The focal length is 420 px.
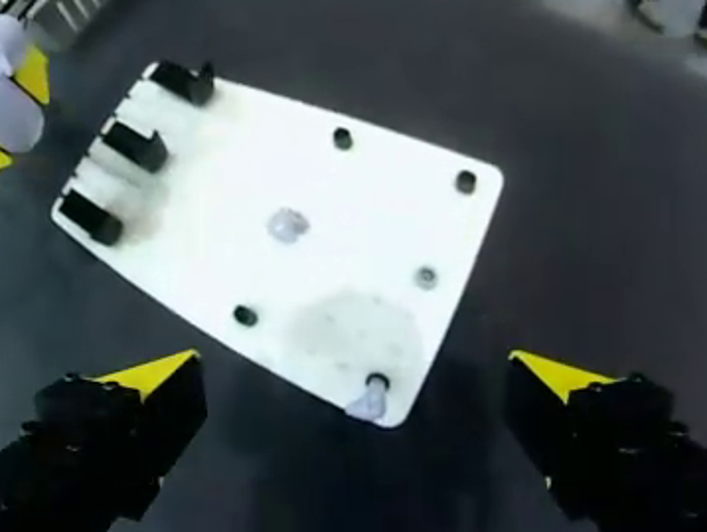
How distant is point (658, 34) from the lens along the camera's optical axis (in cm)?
102.9

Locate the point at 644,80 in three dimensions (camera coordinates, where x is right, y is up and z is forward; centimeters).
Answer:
(22.5, 13.7, 24.1)

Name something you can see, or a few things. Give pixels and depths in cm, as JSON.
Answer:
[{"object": "edge earbud", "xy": [372, 388], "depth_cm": 18.9}]

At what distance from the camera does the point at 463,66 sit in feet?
0.870

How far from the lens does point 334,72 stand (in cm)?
27.8

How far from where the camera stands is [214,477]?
0.211m

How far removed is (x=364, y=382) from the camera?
0.690 feet

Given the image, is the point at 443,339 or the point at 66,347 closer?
the point at 443,339

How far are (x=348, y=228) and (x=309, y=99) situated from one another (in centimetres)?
10.4

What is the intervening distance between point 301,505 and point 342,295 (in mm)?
121

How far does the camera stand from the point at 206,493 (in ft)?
0.686

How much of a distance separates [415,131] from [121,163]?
0.220m

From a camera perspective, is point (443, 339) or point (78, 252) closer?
point (443, 339)

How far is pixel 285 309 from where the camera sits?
0.228 m

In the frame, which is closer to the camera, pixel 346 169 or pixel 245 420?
pixel 245 420

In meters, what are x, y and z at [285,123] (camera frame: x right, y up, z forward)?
(-0.046, 0.093, 0.264)

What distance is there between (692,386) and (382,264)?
20.4cm

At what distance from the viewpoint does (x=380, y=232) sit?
0.763ft
